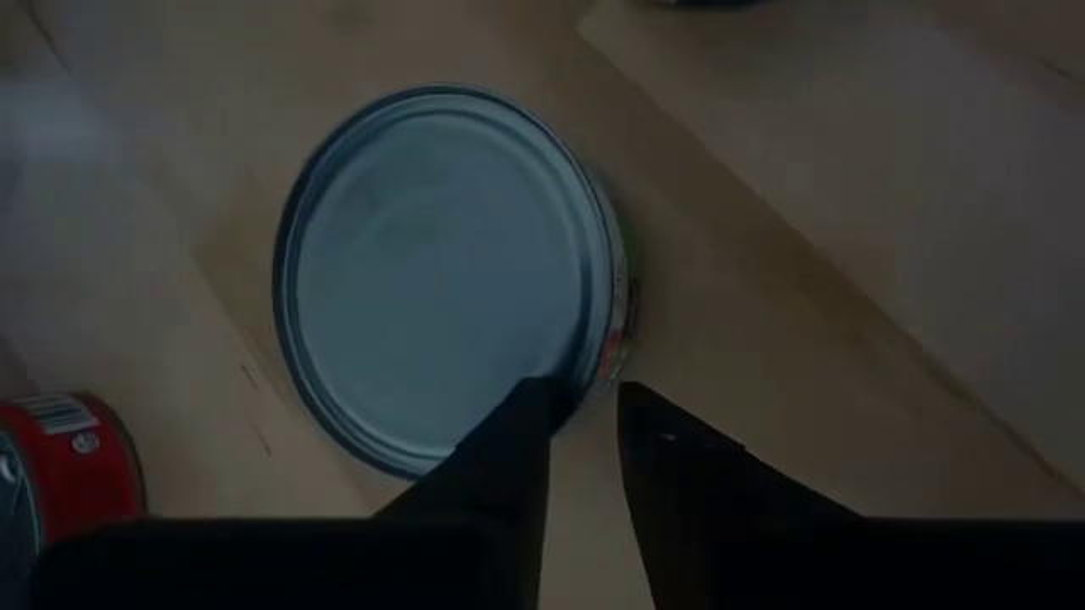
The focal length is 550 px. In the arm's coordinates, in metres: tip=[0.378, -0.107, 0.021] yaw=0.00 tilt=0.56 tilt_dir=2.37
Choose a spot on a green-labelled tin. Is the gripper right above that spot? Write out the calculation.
Green-labelled tin: at (431, 270)
Where the gripper would land: (596, 406)
Gap right in the image ~ -0.031 m
Gap up in the image ~ 0.028 m
Image right, in the arm's axes = (cos(yaw), sin(yaw)) = (cos(0.00), sin(0.00)) = (1.000, 0.000)
Image up, in the arm's axes = (-sin(yaw), cos(yaw)) = (0.000, 1.000)
Move = gap right * image right + gap up * image up = -0.031 * (1.000, 0.000) + 0.028 * (0.000, 1.000) = (-0.031, 0.028) m
Target = tip + move = (0.378, -0.107) + (-0.031, 0.028) = (0.347, -0.079) m
Distance to move = sqrt((-0.031)**2 + 0.028**2) = 0.042 m
Lined up (within 0.02 m)? 0.042 >= 0.02, so no
